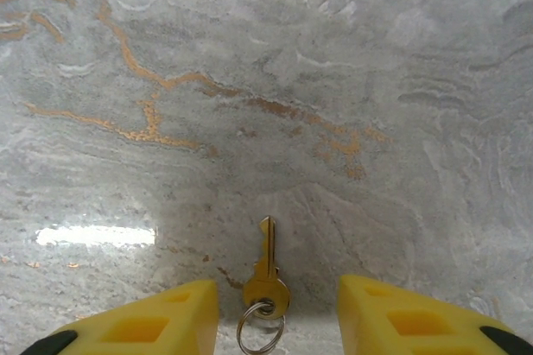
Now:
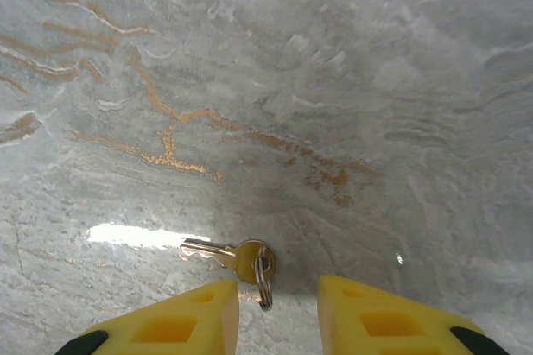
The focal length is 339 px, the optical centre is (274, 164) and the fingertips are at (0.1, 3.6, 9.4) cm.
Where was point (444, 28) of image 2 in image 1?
out of view
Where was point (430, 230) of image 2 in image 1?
[445, 198]
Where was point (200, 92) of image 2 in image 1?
[188, 52]
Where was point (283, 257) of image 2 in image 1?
[289, 240]
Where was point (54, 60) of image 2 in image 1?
out of view
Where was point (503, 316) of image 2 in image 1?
[514, 282]
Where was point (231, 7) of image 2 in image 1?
out of view
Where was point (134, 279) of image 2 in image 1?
[115, 279]
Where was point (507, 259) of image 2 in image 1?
[520, 224]
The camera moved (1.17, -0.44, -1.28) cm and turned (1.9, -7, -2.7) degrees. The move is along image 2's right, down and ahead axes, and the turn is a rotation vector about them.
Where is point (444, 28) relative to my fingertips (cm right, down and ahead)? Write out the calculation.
Match in image 1: out of view, so can't triangulate
Depth ≈ 8.7 cm
Right of the camera = (x − centre x) × depth ÷ focal length = (444 − 274) × 8.7 ÷ 339 = 4.4 cm
Down from the camera = (y − centre y) × depth ÷ focal length = (28 − 164) × 8.7 ÷ 339 = -3.5 cm
From the fingertips = (right, down, depth) − fingertips = (4.4, -3.5, 8.7) − (0.1, 3.6, 9.4) = (4.3, -7.1, -0.7) cm
Between the fingers? no
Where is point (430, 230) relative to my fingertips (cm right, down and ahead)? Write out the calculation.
Match in image 1: (445, 198)
Lens distortion: small
With the camera's turn undone = (445, 198) rotated by (-1.9, 7, 2.7) degrees = (499, 222)
Shift in x = 499 − 430 = 69 px
Pixels from centre = 499 − 274 = 225 px
Depth = (focal length × move right − pixels from centre × move ahead) ÷ shift = (339 × 1.17 − 225 × (-1.28)) ÷ 69 = (396.63 − (-288)) ÷ 69 = 684.63 ÷ 69 = 9.9 cm
Right of the camera = (x − centre x) × depth ÷ focal length = (430 − 274) × 9.9 ÷ 339 = 4.6 cm
Down from the camera = (y − centre y) × depth ÷ focal length = (230 − 164) × 9.9 ÷ 339 = 1.9 cm
From the fingertips = (right, down, depth) − fingertips = (4.6, 1.9, 9.9) − (0.1, 3.6, 9.4) = (4.5, -1.7, 0.5) cm
Between the fingers? maybe
